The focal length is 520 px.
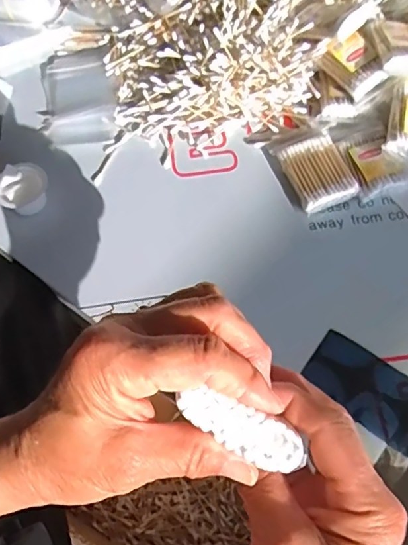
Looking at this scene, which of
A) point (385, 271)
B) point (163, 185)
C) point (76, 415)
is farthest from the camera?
point (163, 185)

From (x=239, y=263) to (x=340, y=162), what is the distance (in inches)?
5.71

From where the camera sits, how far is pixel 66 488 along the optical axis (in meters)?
0.212

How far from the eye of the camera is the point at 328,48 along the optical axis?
561 millimetres

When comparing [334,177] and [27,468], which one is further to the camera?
[334,177]

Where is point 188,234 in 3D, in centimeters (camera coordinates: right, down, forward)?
(-1.6, -3.8, 52.8)

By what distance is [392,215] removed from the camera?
0.516 meters

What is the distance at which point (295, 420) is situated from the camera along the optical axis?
235mm

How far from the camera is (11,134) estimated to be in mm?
603

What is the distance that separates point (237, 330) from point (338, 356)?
0.257 m

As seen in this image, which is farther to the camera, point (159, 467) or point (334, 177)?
point (334, 177)

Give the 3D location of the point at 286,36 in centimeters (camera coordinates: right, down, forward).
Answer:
(8.7, -24.8, 56.0)

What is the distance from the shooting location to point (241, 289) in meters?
0.507

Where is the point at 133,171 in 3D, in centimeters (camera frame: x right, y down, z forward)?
(-7.5, -10.8, 55.7)

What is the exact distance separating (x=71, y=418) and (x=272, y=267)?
1.096ft

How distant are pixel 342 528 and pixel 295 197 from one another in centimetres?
36.6

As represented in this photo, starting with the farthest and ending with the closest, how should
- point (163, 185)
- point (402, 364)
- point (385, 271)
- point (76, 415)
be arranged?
point (163, 185), point (385, 271), point (402, 364), point (76, 415)

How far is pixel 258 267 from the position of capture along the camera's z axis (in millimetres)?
511

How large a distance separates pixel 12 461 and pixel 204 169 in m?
0.400

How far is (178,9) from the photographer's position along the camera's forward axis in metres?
0.615

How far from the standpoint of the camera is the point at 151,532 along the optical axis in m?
0.771

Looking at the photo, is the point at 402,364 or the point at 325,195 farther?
the point at 325,195

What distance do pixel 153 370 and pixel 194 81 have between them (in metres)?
0.446
